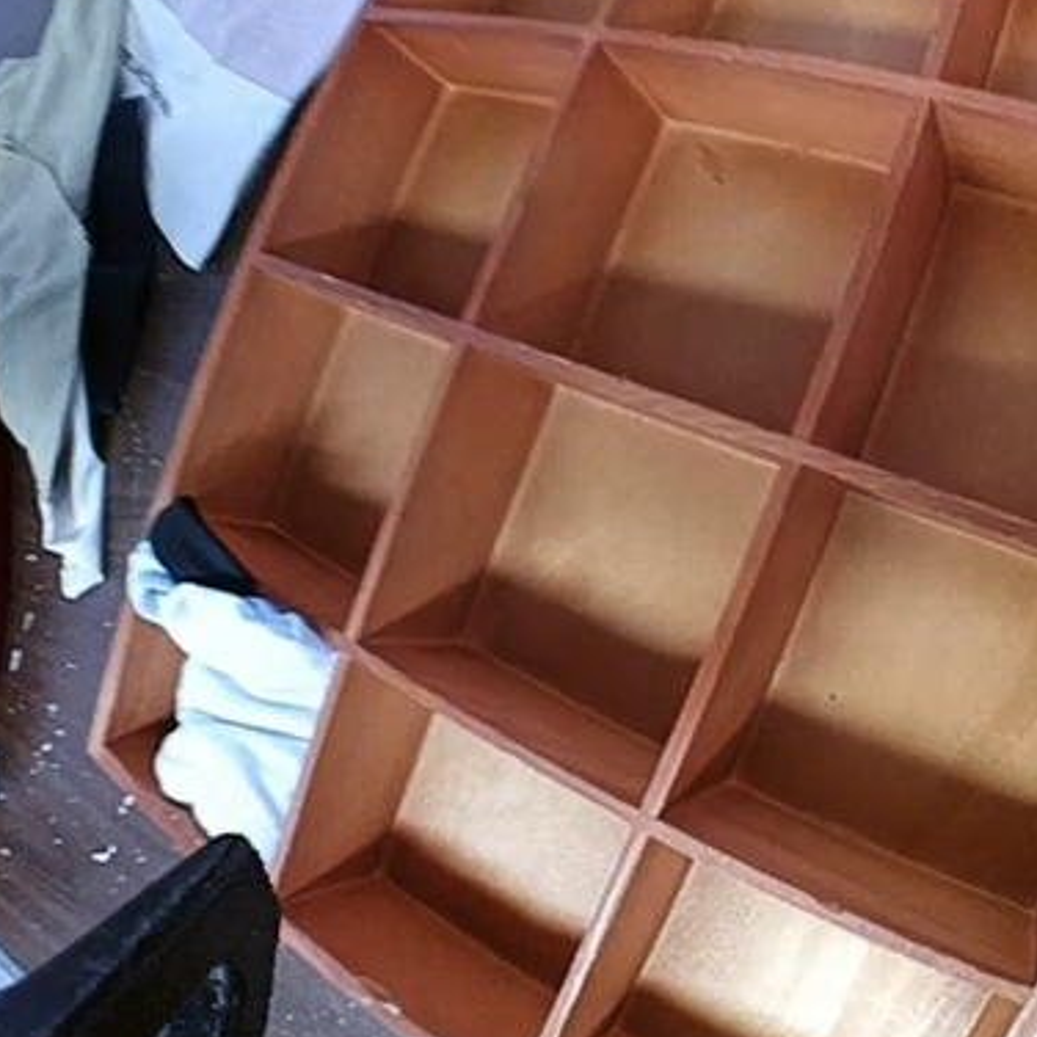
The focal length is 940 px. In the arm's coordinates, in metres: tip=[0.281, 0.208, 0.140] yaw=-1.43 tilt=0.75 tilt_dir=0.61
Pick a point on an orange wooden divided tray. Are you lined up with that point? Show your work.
Orange wooden divided tray: pixel (754, 379)
Spot straight below the gripper: (887, 748)
Error right in the image ≈ -0.030 m
Error up in the image ≈ 0.095 m
Image right, in the arm's axes = (cos(yaw), sin(yaw)) = (cos(-1.43), sin(-1.43)) = (0.140, -0.990)
Image up, in the arm's axes = (-sin(yaw), cos(yaw)) = (0.990, 0.140)
Move = error right × image right + error up × image up = -0.030 × (0.140, -0.990) + 0.095 × (0.990, 0.140) = (0.090, 0.043) m
New position = tip + move = (0.281, 0.208) + (0.090, 0.043) = (0.371, 0.251) m
Distance to move = √(0.090² + 0.043²) = 0.100 m
Lined up (within 0.02 m)? 0.100 ≥ 0.02, so no
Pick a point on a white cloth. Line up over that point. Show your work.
White cloth: pixel (257, 668)
Spot straight below the gripper: (887, 748)
Error right in the image ≈ -0.156 m
Error up in the image ≈ 0.019 m
Image right, in the arm's axes = (cos(yaw), sin(yaw)) = (cos(-1.43), sin(-1.43)) = (0.140, -0.990)
Image up, in the arm's axes = (-sin(yaw), cos(yaw)) = (0.990, 0.140)
Move = error right × image right + error up × image up = -0.156 × (0.140, -0.990) + 0.019 × (0.990, 0.140) = (-0.003, 0.157) m
New position = tip + move = (0.281, 0.208) + (-0.003, 0.157) = (0.278, 0.365) m
Distance to move = √((-0.003)² + 0.157²) = 0.157 m
Lined up to begin with (within 0.02 m)? 0.157 ≥ 0.02, so no
